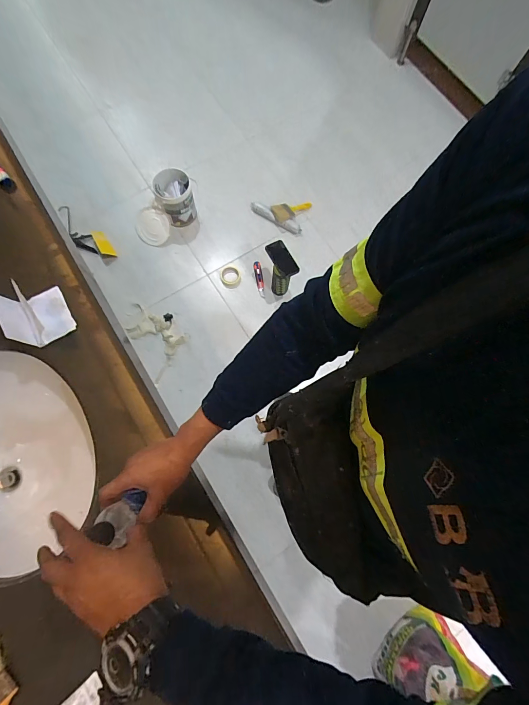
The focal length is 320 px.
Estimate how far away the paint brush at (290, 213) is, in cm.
167.4
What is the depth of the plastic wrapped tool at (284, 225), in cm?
166.9
